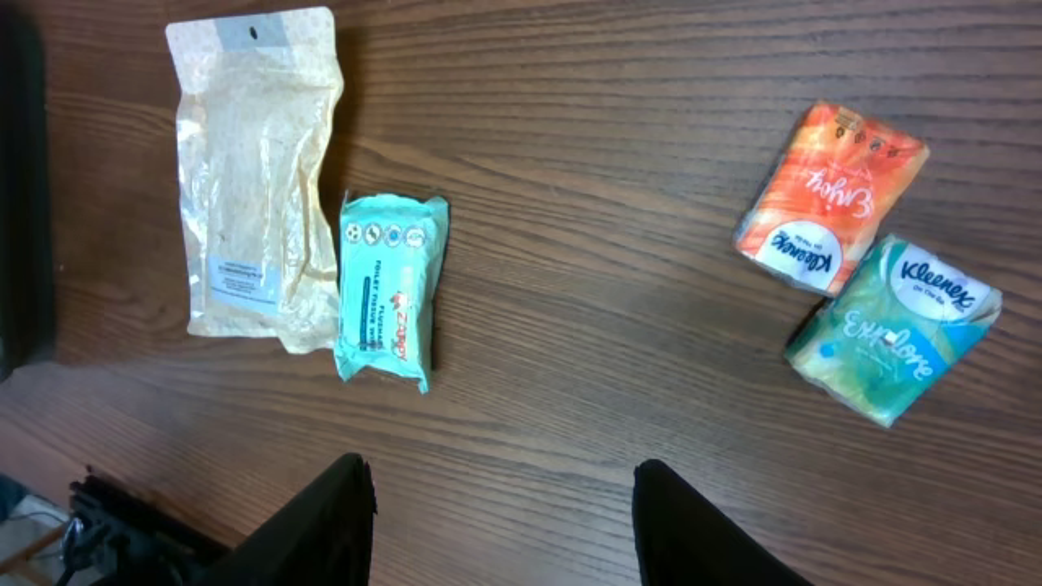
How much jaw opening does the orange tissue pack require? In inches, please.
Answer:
Around 1.9 in
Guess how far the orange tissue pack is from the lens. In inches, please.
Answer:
Around 9.1 in
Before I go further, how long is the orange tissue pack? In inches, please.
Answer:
Around 3.0 in
